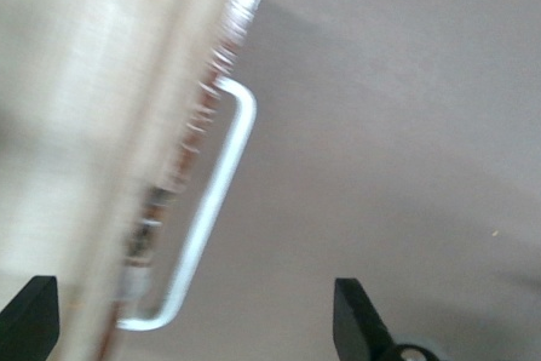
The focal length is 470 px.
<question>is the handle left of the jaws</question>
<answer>no</answer>
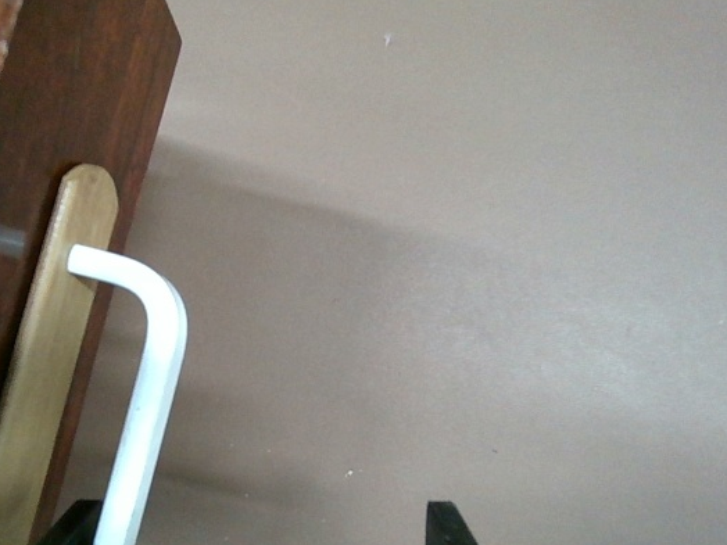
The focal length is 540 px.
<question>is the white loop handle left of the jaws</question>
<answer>yes</answer>
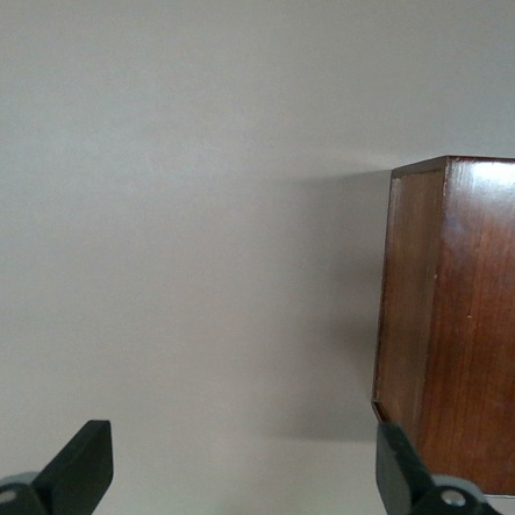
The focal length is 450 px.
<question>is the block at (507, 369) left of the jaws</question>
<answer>no</answer>
